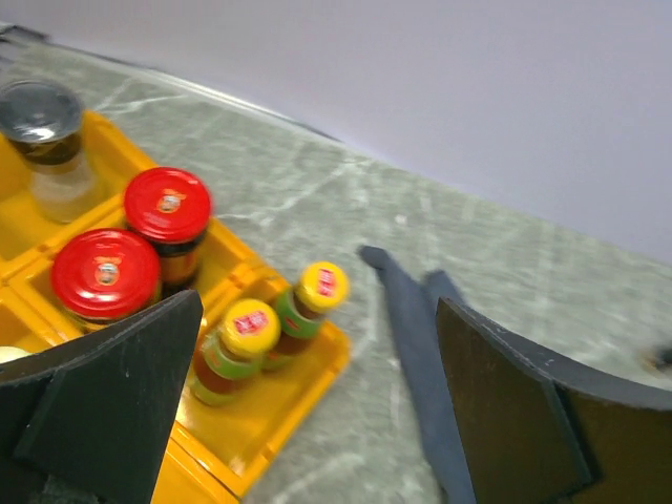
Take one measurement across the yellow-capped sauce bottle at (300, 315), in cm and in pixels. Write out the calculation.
Actual span ≈ 3.8 cm
Opposite edges: (277, 297), (318, 330)
Span in pixels = √((318 − 277)² + (330 − 297)²) = 53 px
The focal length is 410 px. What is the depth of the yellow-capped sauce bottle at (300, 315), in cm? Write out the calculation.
Distance = focal length × actual span ÷ span in pixels = 410 × 3.8 ÷ 53 = 29.4 cm
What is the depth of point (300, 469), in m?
0.39
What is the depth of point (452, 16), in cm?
42.4
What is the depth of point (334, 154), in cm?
57.7
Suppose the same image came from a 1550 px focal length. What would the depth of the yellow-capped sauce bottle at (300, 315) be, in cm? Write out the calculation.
Distance = focal length × actual span ÷ span in pixels = 1550 × 3.8 ÷ 53 = 111.1 cm
